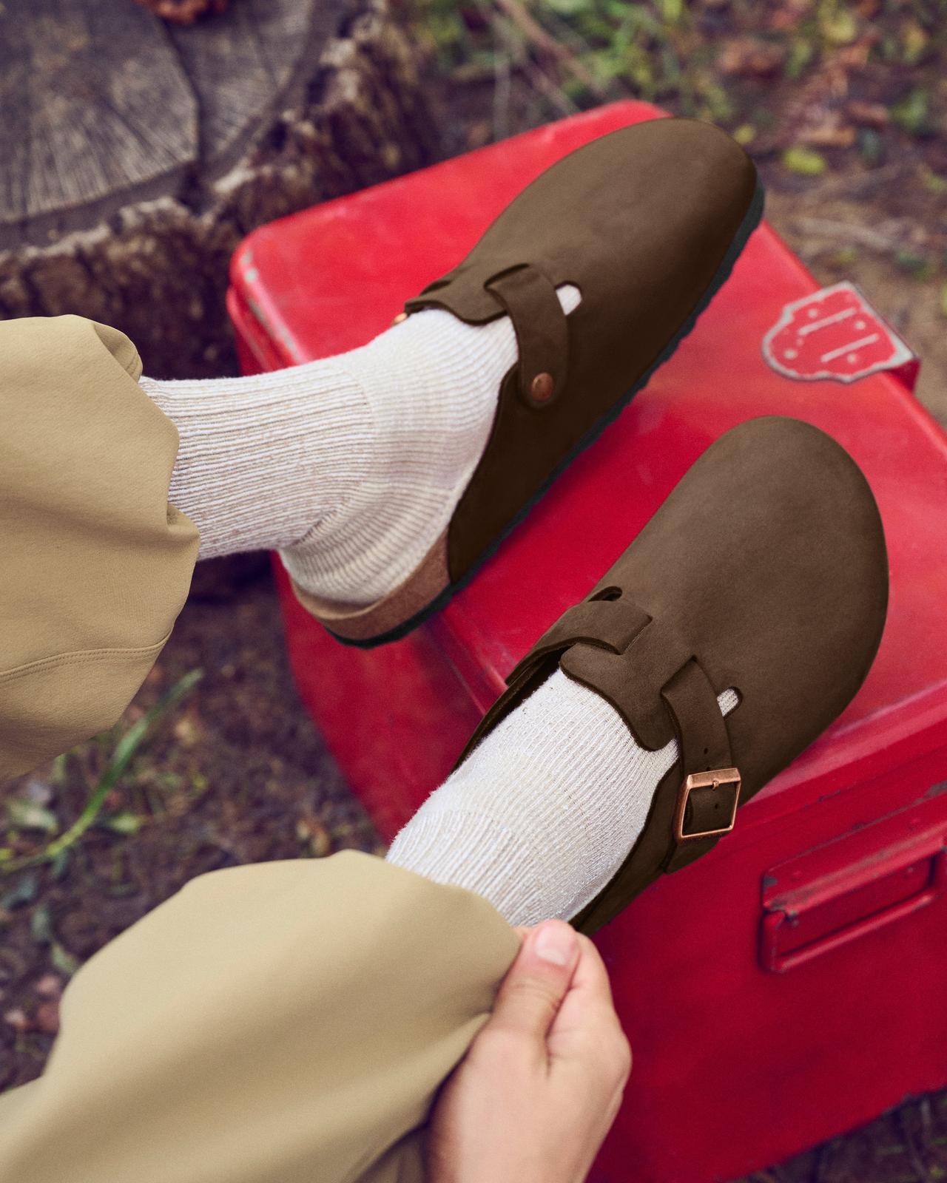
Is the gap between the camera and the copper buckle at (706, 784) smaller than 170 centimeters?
Yes
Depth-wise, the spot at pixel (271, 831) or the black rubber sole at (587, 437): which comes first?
The black rubber sole at (587, 437), I think.
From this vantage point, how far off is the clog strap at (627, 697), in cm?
I'd estimate 71.4 centimeters.
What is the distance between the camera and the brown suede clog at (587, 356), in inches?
Close to 32.4 inches.
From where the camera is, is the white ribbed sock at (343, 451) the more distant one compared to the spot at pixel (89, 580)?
Yes
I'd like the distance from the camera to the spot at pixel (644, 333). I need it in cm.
I'd say 84.1 centimeters.
